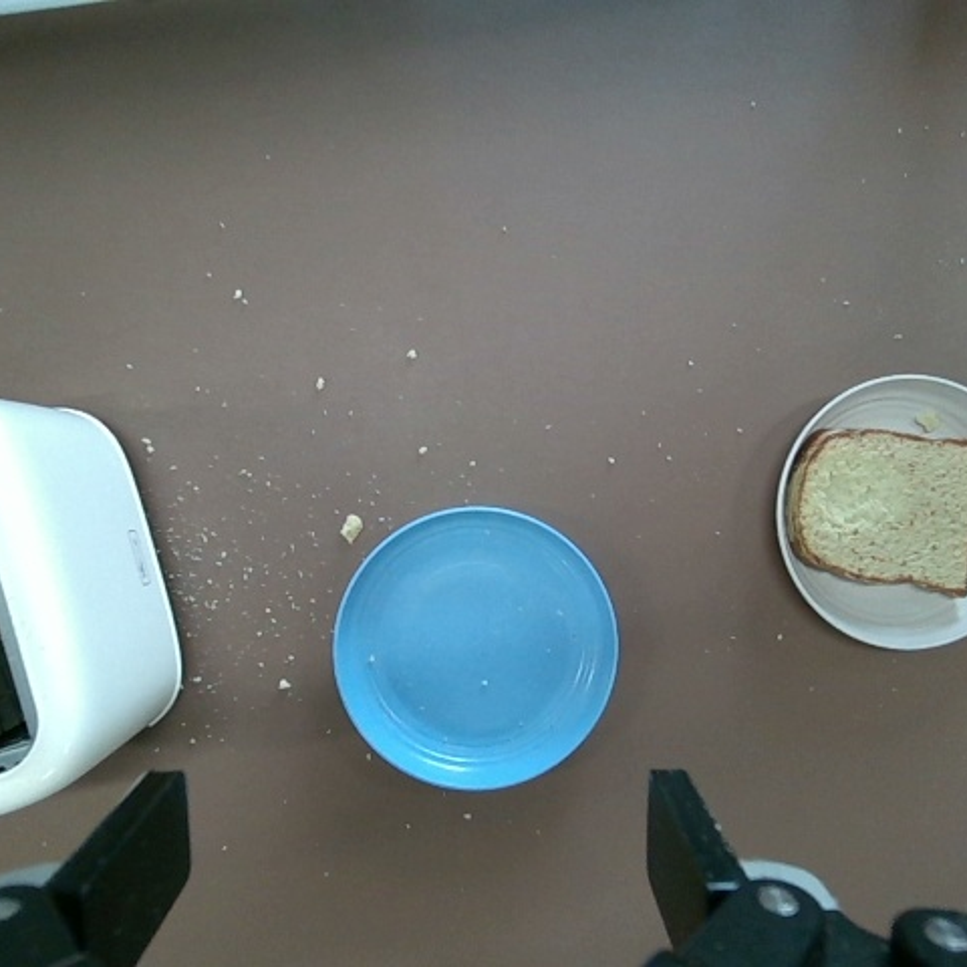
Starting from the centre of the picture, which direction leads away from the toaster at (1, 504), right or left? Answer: Right.
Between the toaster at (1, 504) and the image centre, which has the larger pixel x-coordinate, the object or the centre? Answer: The centre.
